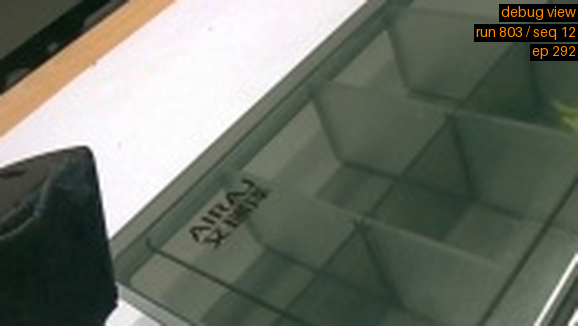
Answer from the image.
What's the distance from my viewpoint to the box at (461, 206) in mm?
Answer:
222
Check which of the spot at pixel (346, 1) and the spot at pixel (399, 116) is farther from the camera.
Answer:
spot at pixel (346, 1)
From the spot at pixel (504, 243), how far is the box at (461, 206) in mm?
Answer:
20
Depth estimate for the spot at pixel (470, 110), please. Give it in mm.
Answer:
212
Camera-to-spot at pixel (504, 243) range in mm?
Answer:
211
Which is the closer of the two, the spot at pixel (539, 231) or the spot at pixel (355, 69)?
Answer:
spot at pixel (539, 231)
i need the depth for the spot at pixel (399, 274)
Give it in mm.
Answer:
187
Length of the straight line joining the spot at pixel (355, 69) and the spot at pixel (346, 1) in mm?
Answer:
130
